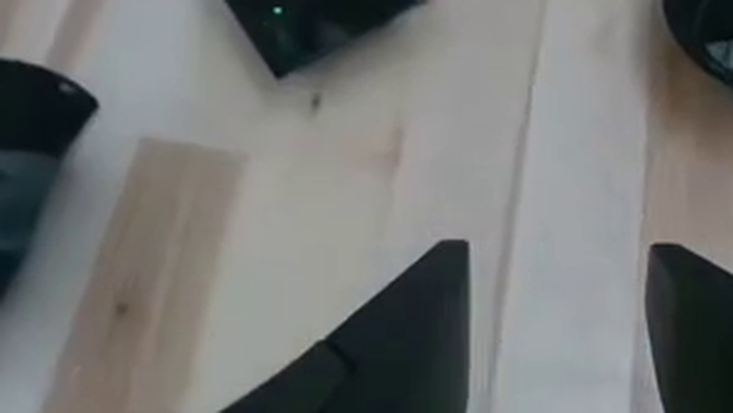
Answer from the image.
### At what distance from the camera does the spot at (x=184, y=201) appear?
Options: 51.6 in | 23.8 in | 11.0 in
11.0 in

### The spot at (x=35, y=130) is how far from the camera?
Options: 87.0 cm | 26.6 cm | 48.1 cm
26.6 cm

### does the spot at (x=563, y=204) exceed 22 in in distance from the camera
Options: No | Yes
No

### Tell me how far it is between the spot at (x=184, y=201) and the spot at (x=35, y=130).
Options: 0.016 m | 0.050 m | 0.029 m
0.050 m

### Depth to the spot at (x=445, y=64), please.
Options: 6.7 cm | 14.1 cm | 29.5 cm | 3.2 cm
29.5 cm

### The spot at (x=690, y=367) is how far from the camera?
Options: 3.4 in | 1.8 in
3.4 in

